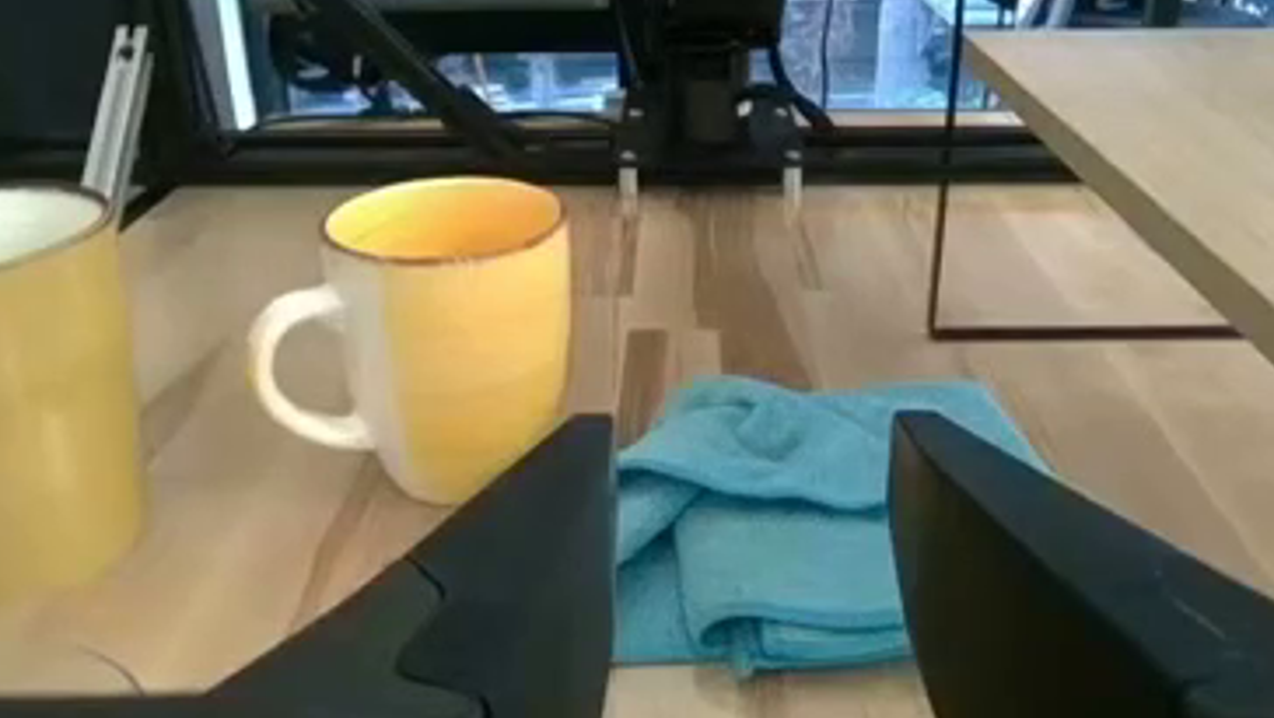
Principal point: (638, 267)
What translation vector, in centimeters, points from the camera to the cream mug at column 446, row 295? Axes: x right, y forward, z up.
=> (-6.8, 37.0, -0.9)
